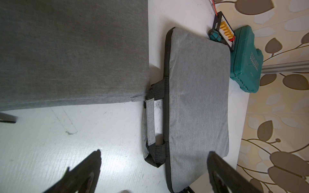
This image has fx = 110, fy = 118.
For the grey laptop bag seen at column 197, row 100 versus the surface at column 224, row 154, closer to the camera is the grey laptop bag seen at column 197, row 100.
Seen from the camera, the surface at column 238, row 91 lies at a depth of 523 mm.
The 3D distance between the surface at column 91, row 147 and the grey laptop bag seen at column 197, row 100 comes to 263 mm.
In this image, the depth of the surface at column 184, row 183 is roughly 297 mm.
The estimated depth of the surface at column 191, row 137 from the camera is 293 mm.
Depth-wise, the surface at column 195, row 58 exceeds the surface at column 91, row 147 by 94 mm.
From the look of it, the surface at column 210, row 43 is 318 mm from the camera.
